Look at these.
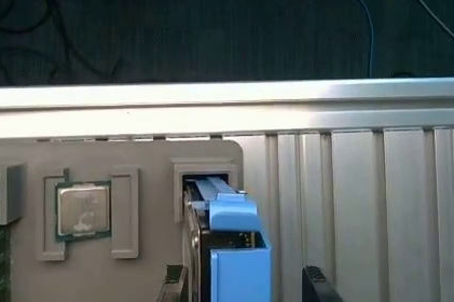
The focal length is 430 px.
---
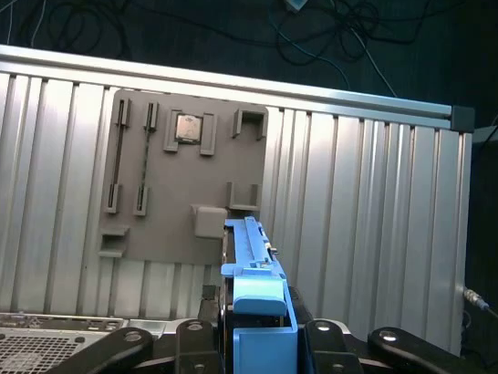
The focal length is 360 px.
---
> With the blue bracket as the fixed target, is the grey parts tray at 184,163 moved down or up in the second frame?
down
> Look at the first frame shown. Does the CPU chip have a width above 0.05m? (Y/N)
N
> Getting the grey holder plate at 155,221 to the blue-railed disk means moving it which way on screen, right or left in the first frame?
right
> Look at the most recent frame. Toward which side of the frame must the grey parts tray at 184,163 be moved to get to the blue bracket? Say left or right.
right
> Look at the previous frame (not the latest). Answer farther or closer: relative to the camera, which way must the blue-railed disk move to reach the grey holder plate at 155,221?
farther
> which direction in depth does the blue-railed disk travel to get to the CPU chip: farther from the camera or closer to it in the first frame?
farther
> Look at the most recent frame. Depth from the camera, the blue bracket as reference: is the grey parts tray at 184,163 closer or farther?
farther
